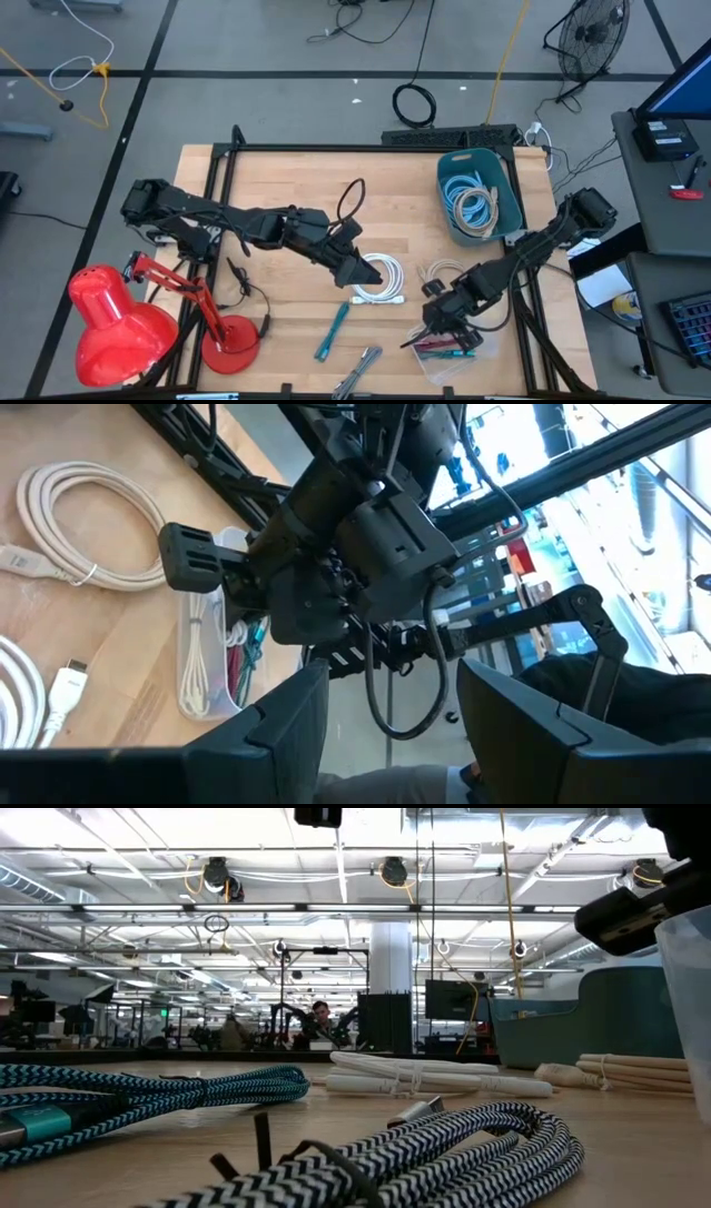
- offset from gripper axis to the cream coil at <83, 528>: 259 millimetres to the left / 13 millimetres up
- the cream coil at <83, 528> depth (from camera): 322 millimetres
